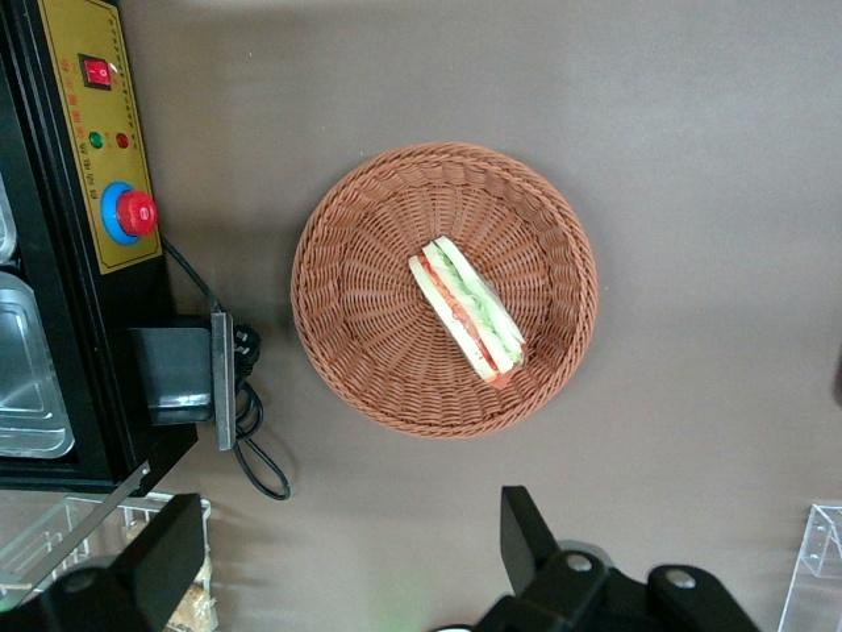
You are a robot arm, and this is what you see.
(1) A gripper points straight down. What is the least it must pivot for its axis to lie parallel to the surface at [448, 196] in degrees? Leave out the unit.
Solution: 85
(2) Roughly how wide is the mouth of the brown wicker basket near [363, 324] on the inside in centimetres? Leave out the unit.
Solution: 27.2
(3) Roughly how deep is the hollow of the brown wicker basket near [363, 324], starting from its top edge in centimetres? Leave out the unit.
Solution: 4.5
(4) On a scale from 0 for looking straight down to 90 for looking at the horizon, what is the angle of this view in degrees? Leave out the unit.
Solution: 19
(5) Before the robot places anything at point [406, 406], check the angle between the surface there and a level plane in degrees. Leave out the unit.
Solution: 56
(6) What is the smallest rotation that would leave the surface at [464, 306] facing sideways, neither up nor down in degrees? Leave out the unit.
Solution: 47
